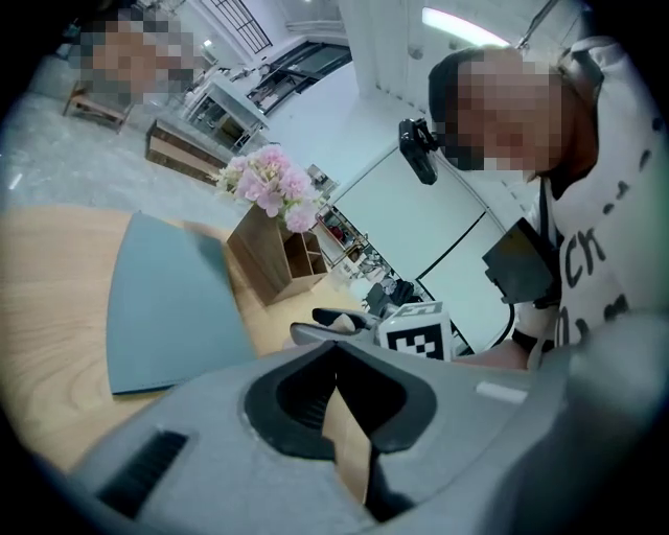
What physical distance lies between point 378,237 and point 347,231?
49.4cm

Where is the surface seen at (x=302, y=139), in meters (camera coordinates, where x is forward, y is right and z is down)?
(2.434, -0.591, -2.224)

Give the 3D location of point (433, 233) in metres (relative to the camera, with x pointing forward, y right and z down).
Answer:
(2.149, 1.490, -0.416)

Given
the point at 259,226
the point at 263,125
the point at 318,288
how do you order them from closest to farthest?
the point at 259,226, the point at 318,288, the point at 263,125

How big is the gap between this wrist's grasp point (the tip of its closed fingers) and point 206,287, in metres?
0.190

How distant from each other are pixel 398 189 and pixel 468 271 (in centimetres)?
168.5

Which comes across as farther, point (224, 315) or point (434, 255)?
point (434, 255)

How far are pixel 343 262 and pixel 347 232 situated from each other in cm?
51.8

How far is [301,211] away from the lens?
0.695ft

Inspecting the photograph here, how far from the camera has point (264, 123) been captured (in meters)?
2.042

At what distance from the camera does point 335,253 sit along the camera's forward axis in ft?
7.518

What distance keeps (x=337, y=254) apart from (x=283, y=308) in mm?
2000

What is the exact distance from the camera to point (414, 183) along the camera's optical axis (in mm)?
2191

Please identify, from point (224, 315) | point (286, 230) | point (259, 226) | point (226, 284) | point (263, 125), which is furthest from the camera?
point (263, 125)

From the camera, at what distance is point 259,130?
2.354 metres

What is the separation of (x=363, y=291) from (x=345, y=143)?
233.9 cm

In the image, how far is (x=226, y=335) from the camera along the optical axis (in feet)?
0.513

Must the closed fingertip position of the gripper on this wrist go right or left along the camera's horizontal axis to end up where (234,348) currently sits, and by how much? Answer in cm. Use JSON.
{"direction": "left", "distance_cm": 12.7}

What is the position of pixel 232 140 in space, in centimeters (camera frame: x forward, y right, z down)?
(244.7, -212.3, -250.2)

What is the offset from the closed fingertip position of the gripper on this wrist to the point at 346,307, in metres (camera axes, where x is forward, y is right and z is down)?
(0.462, 0.035, 0.122)

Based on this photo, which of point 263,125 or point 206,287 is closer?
point 206,287

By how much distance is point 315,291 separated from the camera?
18.15 inches

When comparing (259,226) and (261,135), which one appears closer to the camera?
(259,226)

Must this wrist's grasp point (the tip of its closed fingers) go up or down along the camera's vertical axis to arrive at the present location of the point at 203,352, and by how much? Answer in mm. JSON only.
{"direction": "down", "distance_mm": 42}

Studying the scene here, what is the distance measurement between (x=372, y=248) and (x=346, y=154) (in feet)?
5.180

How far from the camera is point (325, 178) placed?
7.362ft

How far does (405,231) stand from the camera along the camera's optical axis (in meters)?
2.251
